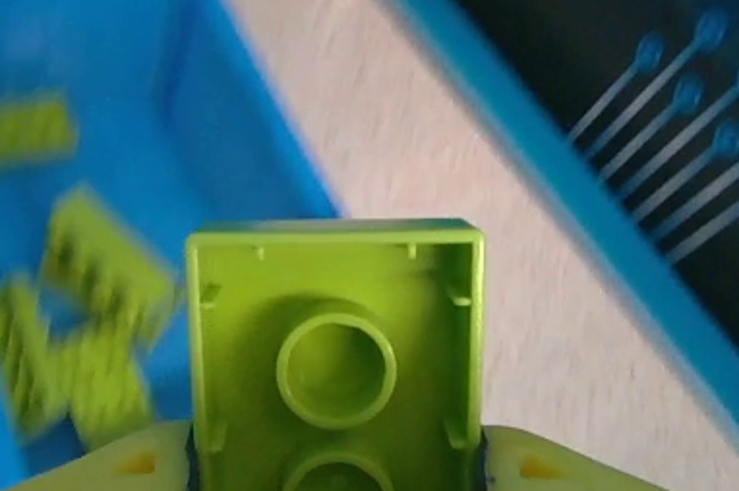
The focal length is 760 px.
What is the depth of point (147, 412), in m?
0.332
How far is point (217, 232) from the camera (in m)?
0.085
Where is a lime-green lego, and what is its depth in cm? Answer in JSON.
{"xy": [335, 329], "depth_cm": 8.6}
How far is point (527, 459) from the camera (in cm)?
8.0
